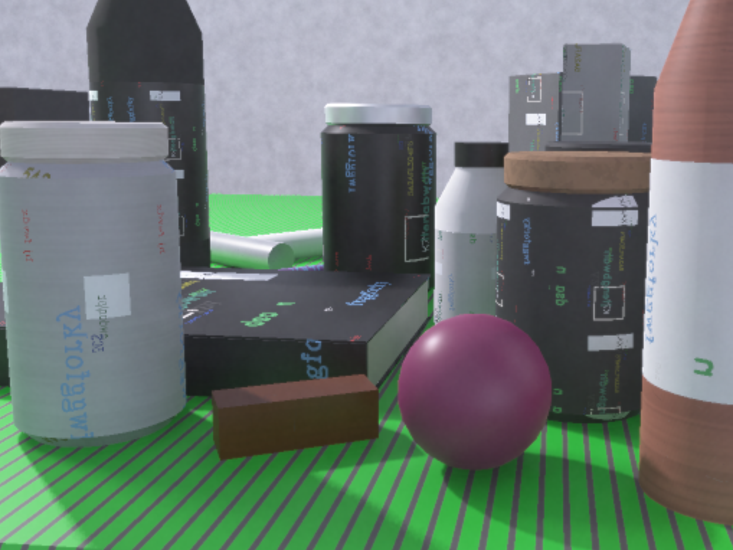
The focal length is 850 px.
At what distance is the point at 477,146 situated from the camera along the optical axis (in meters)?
0.444

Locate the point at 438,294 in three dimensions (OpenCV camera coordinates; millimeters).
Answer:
(39, 11, 465)

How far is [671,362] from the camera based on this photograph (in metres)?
0.268

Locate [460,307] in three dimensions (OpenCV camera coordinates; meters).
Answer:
(0.050, 0.017, 0.452)

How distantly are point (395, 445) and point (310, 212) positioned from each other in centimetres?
86.0

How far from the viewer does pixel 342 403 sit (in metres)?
0.341

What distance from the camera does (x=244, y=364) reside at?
0.400 meters

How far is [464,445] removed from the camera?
29.1 cm

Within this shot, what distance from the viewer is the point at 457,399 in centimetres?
28.7

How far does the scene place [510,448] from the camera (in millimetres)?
294

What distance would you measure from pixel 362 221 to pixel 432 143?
76 mm

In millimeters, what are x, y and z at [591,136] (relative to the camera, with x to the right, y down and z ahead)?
(136, -84, 503)

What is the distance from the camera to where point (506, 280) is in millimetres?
365

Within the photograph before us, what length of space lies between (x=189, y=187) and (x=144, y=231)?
0.278m

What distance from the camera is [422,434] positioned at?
0.979 ft
